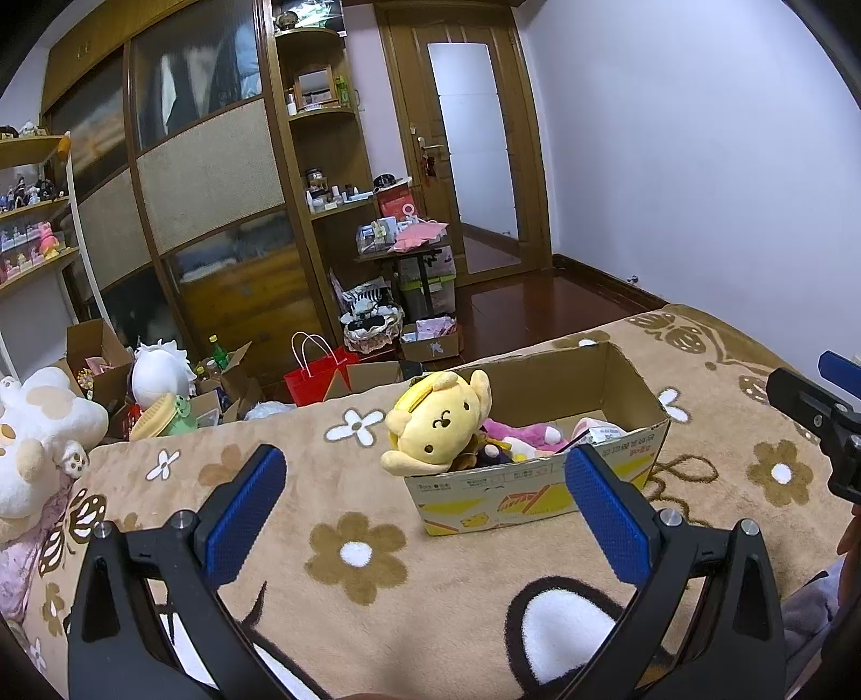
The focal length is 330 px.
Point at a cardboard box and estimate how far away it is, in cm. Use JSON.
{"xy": [560, 387], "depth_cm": 38.0}
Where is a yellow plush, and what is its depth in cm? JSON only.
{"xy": [440, 412], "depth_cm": 25.2}
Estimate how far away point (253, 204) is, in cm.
110.2
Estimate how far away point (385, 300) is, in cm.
153.1
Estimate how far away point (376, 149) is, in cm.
160.9
